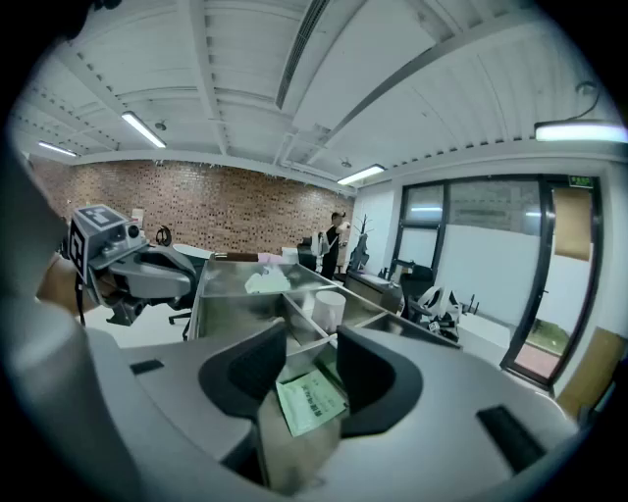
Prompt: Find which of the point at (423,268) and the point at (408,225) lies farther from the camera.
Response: the point at (408,225)

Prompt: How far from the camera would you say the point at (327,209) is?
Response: approximately 13.2ft

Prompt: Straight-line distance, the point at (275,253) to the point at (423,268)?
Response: approximately 10.6ft

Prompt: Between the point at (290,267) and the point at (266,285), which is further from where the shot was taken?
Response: the point at (290,267)

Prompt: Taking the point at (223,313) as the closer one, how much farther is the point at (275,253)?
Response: approximately 11.4ft

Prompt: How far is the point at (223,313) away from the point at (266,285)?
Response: approximately 0.7ft

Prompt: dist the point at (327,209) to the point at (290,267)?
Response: approximately 11.4ft

